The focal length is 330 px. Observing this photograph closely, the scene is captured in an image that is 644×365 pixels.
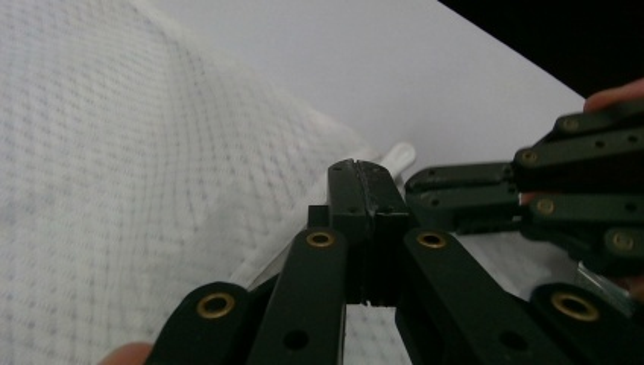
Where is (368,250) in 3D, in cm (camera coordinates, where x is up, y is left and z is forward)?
(-1.7, -1.2, 8.3)

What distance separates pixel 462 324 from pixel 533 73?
351mm

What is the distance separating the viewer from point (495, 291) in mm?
59

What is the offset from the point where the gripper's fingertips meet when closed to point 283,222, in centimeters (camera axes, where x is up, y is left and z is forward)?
(-1.2, 2.8, 4.4)

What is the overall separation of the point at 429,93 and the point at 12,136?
0.253 meters

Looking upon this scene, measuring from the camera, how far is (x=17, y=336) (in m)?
0.113

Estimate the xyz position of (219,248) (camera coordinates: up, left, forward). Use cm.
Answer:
(-2.9, 4.6, 14.7)

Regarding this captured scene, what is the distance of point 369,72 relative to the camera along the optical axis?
250 millimetres

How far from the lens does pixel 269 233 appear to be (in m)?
0.154

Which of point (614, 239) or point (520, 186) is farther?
point (520, 186)

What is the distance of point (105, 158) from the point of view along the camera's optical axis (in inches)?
6.07

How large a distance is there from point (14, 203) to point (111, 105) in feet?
0.205

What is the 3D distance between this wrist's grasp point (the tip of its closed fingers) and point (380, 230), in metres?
0.032

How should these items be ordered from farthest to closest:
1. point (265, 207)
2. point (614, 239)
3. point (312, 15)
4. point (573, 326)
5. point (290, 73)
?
point (312, 15), point (290, 73), point (265, 207), point (614, 239), point (573, 326)

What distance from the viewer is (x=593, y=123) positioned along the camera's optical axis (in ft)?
0.428

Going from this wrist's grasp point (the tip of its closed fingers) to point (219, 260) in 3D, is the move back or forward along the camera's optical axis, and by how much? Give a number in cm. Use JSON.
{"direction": "forward", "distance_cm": 3.1}

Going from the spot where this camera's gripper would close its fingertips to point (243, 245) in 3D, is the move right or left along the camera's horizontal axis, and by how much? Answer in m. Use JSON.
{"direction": "left", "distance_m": 0.045}

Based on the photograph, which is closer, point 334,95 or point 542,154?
point 542,154

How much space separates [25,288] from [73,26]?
0.491 ft

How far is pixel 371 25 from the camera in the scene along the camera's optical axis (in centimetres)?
28.4

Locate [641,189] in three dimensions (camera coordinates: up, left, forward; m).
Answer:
(-0.002, -0.113, 0.116)

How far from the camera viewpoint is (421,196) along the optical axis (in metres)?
0.129

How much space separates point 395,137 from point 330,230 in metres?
0.155

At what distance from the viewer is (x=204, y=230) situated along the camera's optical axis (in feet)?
0.491

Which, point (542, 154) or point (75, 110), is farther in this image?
point (75, 110)

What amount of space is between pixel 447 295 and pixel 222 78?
7.38 inches

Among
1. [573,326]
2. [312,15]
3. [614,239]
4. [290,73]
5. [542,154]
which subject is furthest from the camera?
[312,15]
